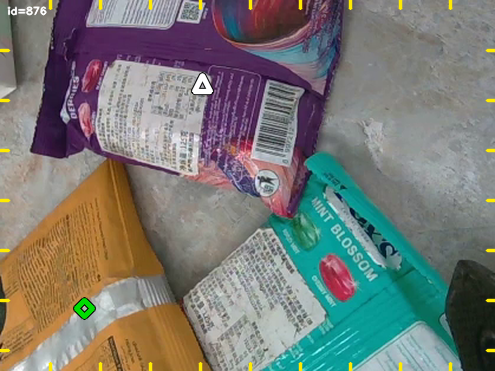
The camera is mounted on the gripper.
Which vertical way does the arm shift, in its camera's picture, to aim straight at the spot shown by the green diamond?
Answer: Down
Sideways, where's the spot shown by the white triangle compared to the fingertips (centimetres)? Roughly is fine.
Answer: Left by 1cm
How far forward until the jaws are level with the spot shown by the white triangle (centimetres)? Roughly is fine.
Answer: 12cm
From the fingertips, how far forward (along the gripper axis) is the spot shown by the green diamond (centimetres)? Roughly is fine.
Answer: 9cm
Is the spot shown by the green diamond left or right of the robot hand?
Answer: Left
